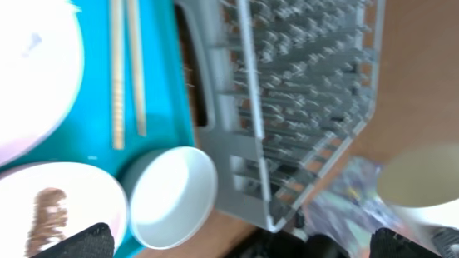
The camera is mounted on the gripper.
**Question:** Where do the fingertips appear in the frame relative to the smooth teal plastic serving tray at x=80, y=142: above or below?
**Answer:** Below.

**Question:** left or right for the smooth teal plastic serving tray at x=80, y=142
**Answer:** Left.

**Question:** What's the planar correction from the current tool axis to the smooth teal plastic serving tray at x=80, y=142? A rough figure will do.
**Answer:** Left: 0.15 m, then down: 0.04 m.

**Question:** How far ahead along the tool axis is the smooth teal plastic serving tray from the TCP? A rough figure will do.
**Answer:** 0.16 m.

